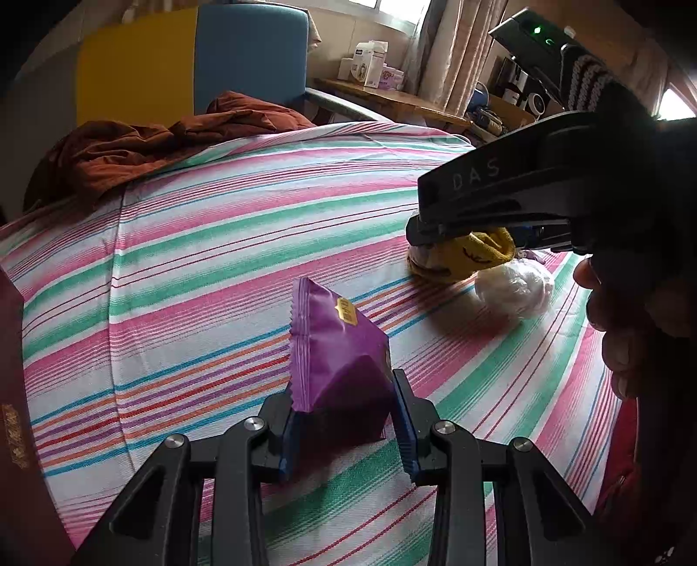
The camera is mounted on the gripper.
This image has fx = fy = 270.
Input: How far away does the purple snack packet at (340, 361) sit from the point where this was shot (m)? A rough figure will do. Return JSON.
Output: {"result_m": 0.09}
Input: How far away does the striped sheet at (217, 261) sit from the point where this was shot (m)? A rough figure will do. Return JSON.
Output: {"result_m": 0.16}
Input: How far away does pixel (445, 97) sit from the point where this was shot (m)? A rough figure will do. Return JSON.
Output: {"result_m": 1.05}
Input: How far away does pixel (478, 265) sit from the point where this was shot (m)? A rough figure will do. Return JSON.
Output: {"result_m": 0.15}
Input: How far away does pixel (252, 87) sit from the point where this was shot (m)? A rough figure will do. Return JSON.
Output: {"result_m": 0.58}
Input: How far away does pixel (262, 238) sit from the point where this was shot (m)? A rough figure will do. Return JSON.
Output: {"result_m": 0.18}
